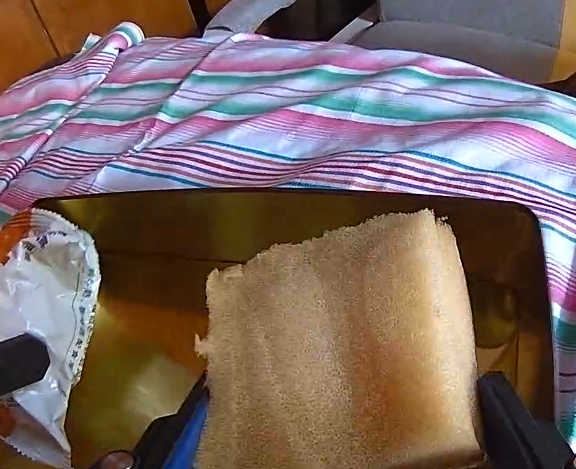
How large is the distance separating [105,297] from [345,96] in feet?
0.668

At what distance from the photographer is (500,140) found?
22.4 centimetres

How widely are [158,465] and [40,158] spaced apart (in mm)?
407

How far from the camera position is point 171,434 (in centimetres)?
8.7

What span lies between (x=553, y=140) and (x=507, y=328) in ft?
0.445

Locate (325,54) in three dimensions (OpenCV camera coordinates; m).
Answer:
(0.028, -0.153, 0.343)

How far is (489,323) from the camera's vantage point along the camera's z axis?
0.159 meters

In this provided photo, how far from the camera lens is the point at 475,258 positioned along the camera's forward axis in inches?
6.16

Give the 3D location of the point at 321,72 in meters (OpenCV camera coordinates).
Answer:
(0.023, -0.127, 0.320)

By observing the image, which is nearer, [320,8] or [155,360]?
[155,360]

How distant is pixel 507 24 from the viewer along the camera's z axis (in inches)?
25.49

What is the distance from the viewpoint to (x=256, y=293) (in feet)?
0.397

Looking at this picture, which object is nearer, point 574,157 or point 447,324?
point 447,324

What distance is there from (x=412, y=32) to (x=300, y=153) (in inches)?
24.81

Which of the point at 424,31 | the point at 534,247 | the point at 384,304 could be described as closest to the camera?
the point at 384,304

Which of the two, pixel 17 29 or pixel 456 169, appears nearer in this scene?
pixel 456 169

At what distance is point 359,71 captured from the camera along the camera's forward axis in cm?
30.8

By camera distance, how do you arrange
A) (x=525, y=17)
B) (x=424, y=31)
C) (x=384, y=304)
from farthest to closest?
(x=424, y=31) → (x=525, y=17) → (x=384, y=304)

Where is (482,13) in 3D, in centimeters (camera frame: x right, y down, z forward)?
(34.5, -42.1, 66.8)

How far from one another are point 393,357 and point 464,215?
0.072 metres

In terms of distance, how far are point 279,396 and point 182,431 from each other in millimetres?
26

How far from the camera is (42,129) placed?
0.430 metres

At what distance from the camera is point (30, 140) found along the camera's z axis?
1.383 ft
